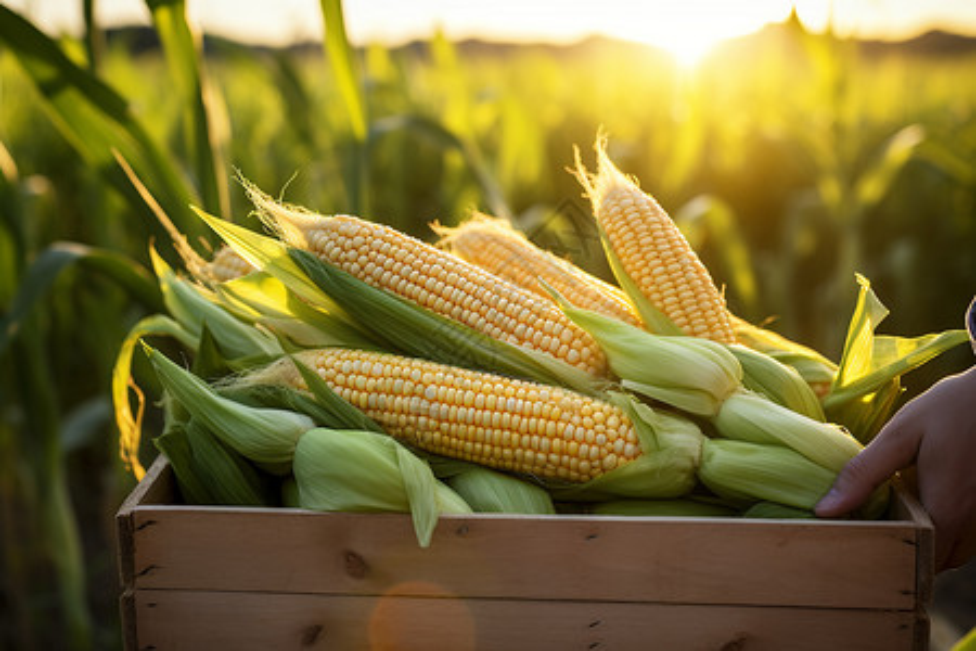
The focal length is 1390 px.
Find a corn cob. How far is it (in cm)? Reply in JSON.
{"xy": [476, 413], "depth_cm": 64.9}
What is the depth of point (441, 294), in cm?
69.6
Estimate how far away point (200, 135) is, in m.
0.879
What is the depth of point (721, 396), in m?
0.657
